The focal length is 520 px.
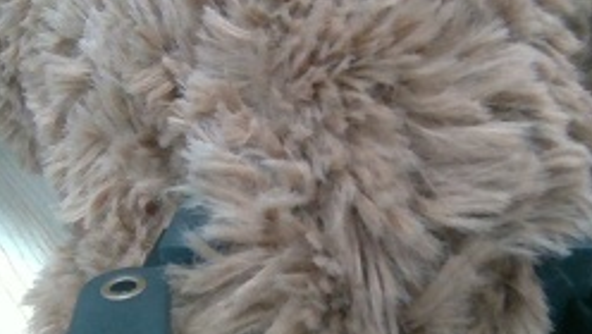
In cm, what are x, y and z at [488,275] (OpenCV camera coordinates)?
(2.7, 1.5, 7.1)

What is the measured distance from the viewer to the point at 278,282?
7.0 cm

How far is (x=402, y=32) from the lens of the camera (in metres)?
0.075

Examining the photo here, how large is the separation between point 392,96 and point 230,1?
3.1 centimetres

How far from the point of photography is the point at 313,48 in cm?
7.6

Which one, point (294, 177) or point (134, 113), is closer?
point (294, 177)

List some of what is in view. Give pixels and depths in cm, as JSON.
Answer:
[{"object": "bear", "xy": [378, 122], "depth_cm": 7.3}]

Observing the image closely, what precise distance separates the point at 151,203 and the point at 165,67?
0.024m

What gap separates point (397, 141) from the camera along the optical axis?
73 mm

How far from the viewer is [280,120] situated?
7.7 centimetres

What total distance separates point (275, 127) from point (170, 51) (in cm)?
2.6

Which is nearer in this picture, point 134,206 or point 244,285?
point 244,285

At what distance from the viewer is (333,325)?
0.069m

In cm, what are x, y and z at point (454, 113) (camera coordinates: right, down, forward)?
(2.2, -0.8, 7.3)

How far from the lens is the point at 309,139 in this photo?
0.074 metres

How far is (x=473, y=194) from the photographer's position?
0.070 m
